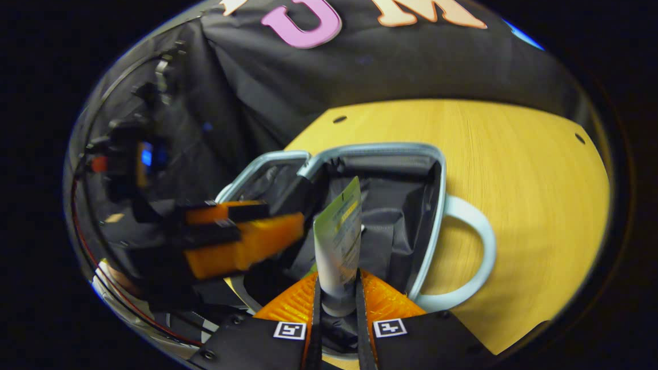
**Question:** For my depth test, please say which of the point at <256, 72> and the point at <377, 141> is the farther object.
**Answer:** The point at <256, 72> is more distant.

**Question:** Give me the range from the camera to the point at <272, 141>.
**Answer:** About 1.028 meters.

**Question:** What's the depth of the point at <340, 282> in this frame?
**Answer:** 0.100 meters or so.

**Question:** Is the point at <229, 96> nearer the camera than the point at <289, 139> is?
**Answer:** yes

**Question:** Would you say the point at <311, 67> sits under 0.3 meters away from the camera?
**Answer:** no

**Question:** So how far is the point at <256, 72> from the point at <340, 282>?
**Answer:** It's about 0.986 meters.

